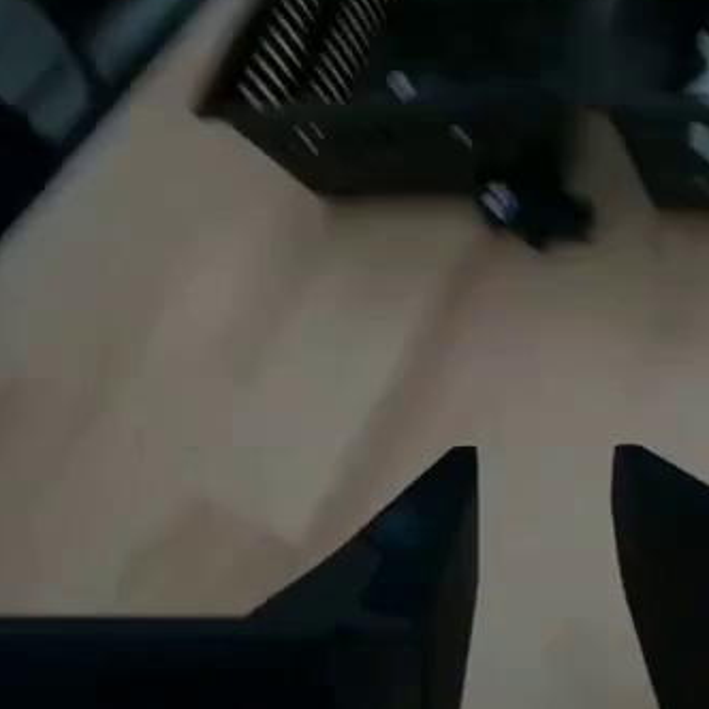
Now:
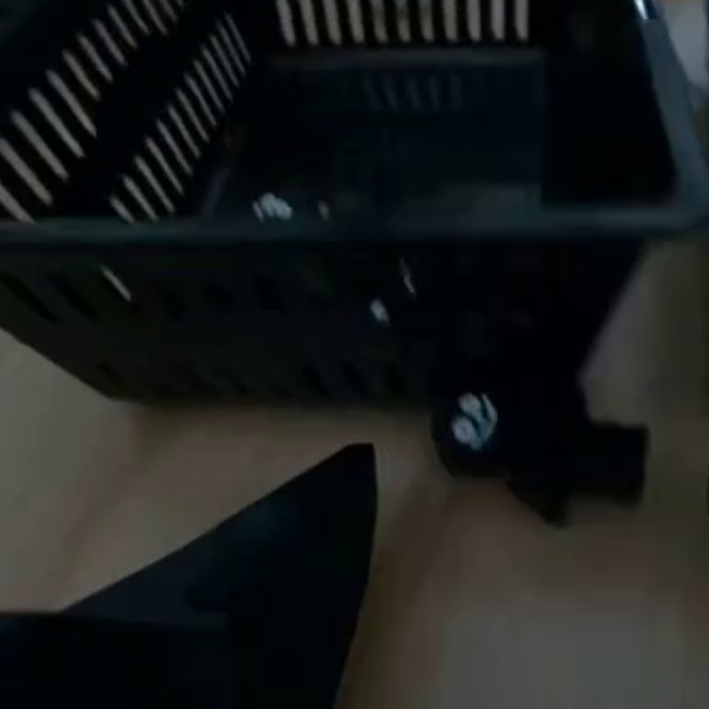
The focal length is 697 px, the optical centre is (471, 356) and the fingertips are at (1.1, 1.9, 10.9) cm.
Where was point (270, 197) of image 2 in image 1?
[395, 71]
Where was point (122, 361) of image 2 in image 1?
[326, 177]
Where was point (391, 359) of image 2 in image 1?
[453, 164]
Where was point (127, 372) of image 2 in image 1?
[328, 182]
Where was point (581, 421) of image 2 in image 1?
[559, 198]
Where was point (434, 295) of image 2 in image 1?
[475, 132]
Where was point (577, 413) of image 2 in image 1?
[557, 193]
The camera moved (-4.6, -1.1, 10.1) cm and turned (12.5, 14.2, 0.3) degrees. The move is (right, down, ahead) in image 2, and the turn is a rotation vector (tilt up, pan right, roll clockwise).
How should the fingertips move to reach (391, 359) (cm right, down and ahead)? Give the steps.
Same point in image 1: (453, 164)
Lens distortion: small
Without the rotation = (453, 164) rotated by (-12.5, -14.2, -0.3) degrees = (278, 318)
Disparity in x = 278 − 391 = -113 px
Pixels from centre = 278 − 471 = -193 px
Depth = (focal length × move right − pixels from centre × move ahead) ÷ disparity = (697 × (-4.6) − (-193) × 10.1) ÷ (-113) = (-3206.2 − (-1949.3)) ÷ (-113) = -1256.9 ÷ (-113) = 11.1 cm
Right of the camera = (x − centre x) × depth ÷ focal length = (391 − 471) × 11.1 ÷ 697 = -1.3 cm
Down from the camera = (y − centre y) × depth ÷ focal length = (359 − 356) × 11.1 ÷ 697 = 0.0 cm
Offset = (right, down, depth) − fingertips = (-1.3, 0.0, 11.1) − (1.1, 1.9, 10.9) = (-2.4, -1.9, 0.2) cm
If I closed now, would that point be between the fingertips? maybe
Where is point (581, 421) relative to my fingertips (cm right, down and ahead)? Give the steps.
Same point in image 1: (559, 198)
Lens distortion: small
Without the rotation = (559, 198) rotated by (-12.5, -14.2, -0.3) degrees = (384, 353)
Disparity in x = 384 − 581 = -197 px
Pixels from centre = 384 − 471 = -87 px
Depth = (focal length × move right − pixels from centre × move ahead) ÷ disparity = (697 × (-4.6) − (-87) × 10.1) ÷ (-197) = (-3206.2 − (-878.7)) ÷ (-197) = -2327.5 ÷ (-197) = 11.8 cm
Right of the camera = (x − centre x) × depth ÷ focal length = (581 − 471) × 11.8 ÷ 697 = 1.9 cm
Down from the camera = (y − centre y) × depth ÷ focal length = (421 − 356) × 11.8 ÷ 697 = 1.1 cm
Offset = (right, down, depth) − fingertips = (1.9, 1.1, 11.8) − (1.1, 1.9, 10.9) = (0.8, -0.8, 0.9) cm
If I closed now, would that point be between the fingertips? maybe
